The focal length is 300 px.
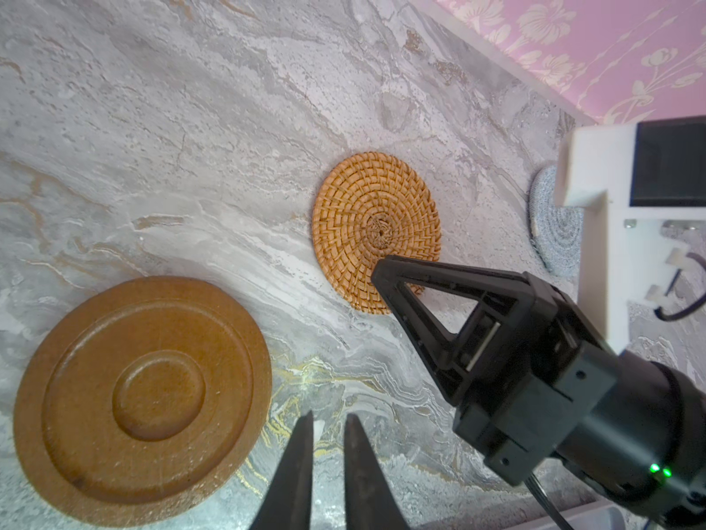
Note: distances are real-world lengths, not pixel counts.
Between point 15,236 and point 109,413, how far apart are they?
88 millimetres

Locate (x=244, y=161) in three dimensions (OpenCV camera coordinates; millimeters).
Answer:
(-66, -58, 174)

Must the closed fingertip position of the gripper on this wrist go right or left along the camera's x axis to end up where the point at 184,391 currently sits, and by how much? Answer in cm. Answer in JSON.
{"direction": "left", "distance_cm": 8.1}

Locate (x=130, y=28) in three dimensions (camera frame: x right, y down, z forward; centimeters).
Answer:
(-12.0, -11.9, 14.8)

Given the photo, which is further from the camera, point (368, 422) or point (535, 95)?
point (535, 95)

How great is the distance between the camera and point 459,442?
24.9cm

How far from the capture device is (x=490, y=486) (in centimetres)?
26.4

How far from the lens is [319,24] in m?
0.202

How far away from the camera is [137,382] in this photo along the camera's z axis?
0.142 m

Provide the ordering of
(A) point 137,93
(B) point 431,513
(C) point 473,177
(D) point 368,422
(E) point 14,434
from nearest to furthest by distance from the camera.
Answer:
(E) point 14,434, (A) point 137,93, (D) point 368,422, (B) point 431,513, (C) point 473,177

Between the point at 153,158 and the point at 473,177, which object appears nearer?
the point at 153,158

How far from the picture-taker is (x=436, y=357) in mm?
166

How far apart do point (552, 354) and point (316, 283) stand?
0.414 ft

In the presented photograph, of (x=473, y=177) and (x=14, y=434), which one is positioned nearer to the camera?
(x=14, y=434)

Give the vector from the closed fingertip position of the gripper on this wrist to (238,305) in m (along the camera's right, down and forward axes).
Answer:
(-0.055, -0.028, 0.066)

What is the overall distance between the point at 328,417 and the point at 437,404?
9.4 cm

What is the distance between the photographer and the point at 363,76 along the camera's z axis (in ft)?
0.720

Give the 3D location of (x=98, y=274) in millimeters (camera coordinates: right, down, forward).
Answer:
(-127, 4, 138)

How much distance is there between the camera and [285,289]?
0.605ft

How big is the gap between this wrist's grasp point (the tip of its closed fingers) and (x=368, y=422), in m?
0.127

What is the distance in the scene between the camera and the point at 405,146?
0.236m

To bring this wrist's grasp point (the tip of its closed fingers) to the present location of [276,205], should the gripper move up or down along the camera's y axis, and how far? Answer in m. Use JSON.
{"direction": "up", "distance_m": 0.084}

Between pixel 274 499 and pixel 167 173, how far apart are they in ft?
0.513

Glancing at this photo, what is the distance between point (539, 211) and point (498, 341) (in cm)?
21.3

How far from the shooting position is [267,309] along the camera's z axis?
0.585 ft

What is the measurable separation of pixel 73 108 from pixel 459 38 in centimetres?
29.4

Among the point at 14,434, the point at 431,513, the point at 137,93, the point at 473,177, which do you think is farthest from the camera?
the point at 473,177
